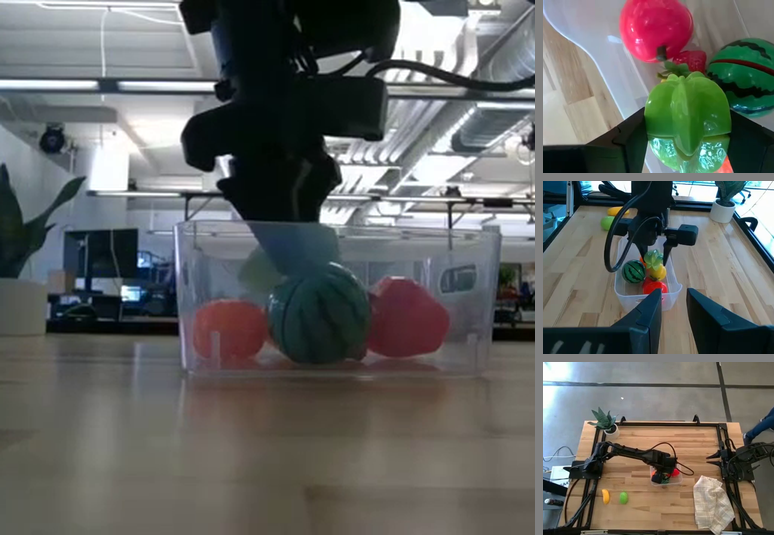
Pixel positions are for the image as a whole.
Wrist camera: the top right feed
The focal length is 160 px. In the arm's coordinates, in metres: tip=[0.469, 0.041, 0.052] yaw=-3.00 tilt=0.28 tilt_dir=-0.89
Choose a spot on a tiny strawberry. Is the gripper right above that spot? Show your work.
Tiny strawberry: pixel (690, 60)
Spot straight below the gripper: (687, 114)
Gap right in the image ≈ 0.001 m
Gap up in the image ≈ 0.040 m
Image right, in the arm's axes = (cos(yaw), sin(yaw)) = (cos(-3.00), sin(-3.00)) = (-0.990, -0.141)
Image up, in the arm's axes = (-sin(yaw), cos(yaw)) = (0.141, -0.990)
Move = gap right * image right + gap up * image up = 0.001 * (-0.990, -0.141) + 0.040 * (0.141, -0.990) = (0.005, -0.040) m
Goal = tip + move = (0.469, 0.041) + (0.005, -0.040) = (0.474, 0.001) m
Distance to move = sqrt(0.005^2 + (-0.040)^2) = 0.040 m
Lined up (within 0.02 m)? 0.040 >= 0.02, so no
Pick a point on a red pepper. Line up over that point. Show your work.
Red pepper: pixel (655, 28)
Spot straight below the gripper: (687, 114)
Gap right in the image ≈ -0.025 m
Gap up in the image ≈ 0.062 m
Image right, in the arm's axes = (cos(yaw), sin(yaw)) = (cos(-3.00), sin(-3.00)) = (-0.990, -0.141)
Image up, in the arm's axes = (-sin(yaw), cos(yaw)) = (0.141, -0.990)
Move = gap right * image right + gap up * image up = -0.025 * (-0.990, -0.141) + 0.062 * (0.141, -0.990) = (0.033, -0.058) m
Goal = tip + move = (0.469, 0.041) + (0.033, -0.058) = (0.502, -0.017) m
Distance to move = sqrt(0.033^2 + (-0.058)^2) = 0.067 m
Lined up to begin with (within 0.02 m)? 0.067 >= 0.02, so no
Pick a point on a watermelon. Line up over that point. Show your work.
Watermelon: pixel (750, 76)
Spot straight below the gripper: (687, 114)
Gap right in the image ≈ 0.044 m
Gap up in the image ≈ 0.027 m
Image right, in the arm's axes = (cos(yaw), sin(yaw)) = (cos(-3.00), sin(-3.00)) = (-0.990, -0.141)
Image up, in the arm's axes = (-sin(yaw), cos(yaw)) = (0.141, -0.990)
Move = gap right * image right + gap up * image up = 0.044 * (-0.990, -0.141) + 0.027 * (0.141, -0.990) = (-0.040, -0.033) m
Goal = tip + move = (0.469, 0.041) + (-0.040, -0.033) = (0.429, 0.008) m
Distance to move = sqrt((-0.040)^2 + (-0.033)^2) = 0.052 m
Lined up to begin with (within 0.02 m)? 0.052 >= 0.02, so no
